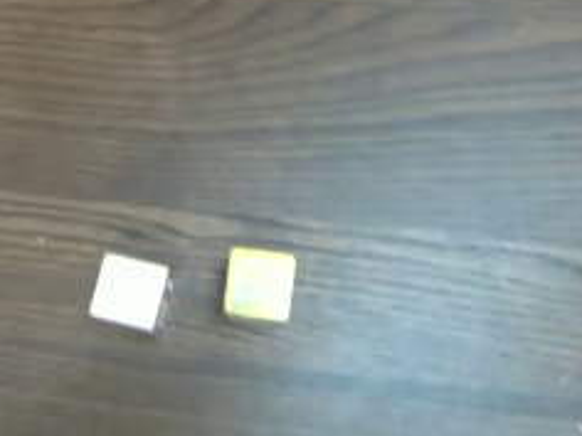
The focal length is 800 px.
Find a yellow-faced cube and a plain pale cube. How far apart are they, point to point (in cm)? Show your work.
Yellow-faced cube: at (260, 286), depth ≈ 36.2 cm
Plain pale cube: at (129, 291), depth ≈ 36.5 cm
Difference in the image plane ≈ 5.9 cm
Depth difference = 36.5 − 36.2 = 0.3 cm
Total distance = √(difference in the image plane² + depth difference²) = √(5.9² + 0.3²) = 5.9 cm
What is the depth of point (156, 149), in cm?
41.3
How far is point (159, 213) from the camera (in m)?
0.404
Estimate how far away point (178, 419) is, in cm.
37.8
